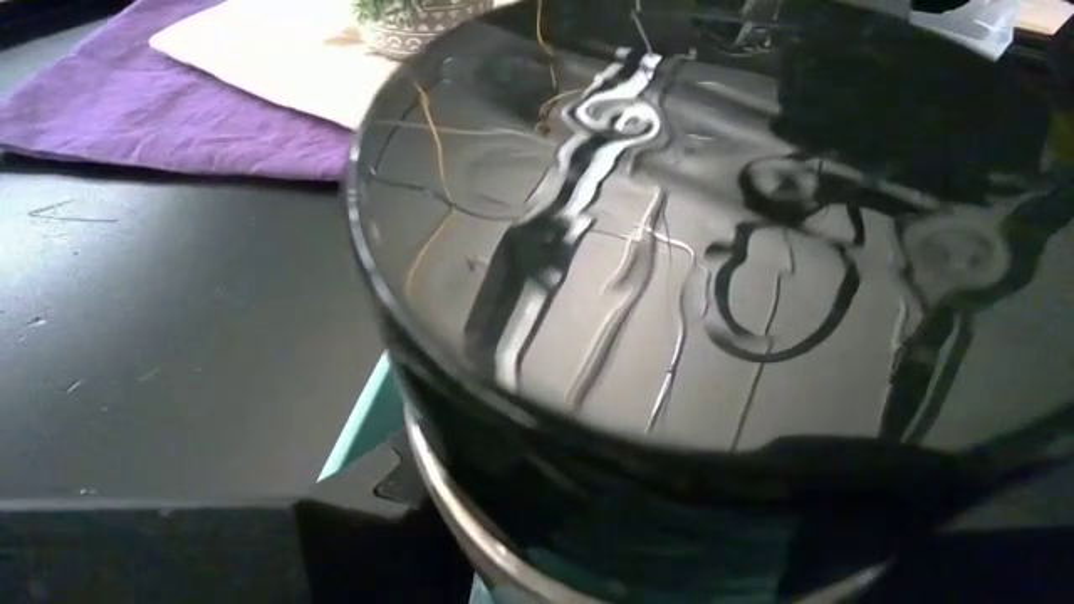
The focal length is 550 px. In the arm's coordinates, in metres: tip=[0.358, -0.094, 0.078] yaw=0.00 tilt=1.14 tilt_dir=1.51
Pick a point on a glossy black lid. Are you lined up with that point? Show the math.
Glossy black lid: pixel (672, 252)
Where the gripper would land if lowered straight down: (592, 402)
Error right in the image ≈ 0.003 m
Error up in the image ≈ -0.005 m (as if seen from straight overhead; perspective puts the point's pixel above the landing spot)
Image right, in the arm's axes = (cos(yaw), sin(yaw)) = (cos(0.00), sin(0.00)) = (1.000, 0.000)
Image up, in the arm's axes = (-sin(yaw), cos(yaw)) = (0.000, 1.000)
Move = error right * image right + error up * image up = 0.003 * (1.000, 0.000) + (-0.005) * (0.000, 1.000) = (0.003, -0.005) m
New position = tip + move = (0.358, -0.094) + (0.003, -0.005) = (0.361, -0.099) m
Distance to move = sqrt(0.003^2 + (-0.005)^2) = 0.006 m
Lined up (within 0.02 m)? 0.006 < 0.02, so yes
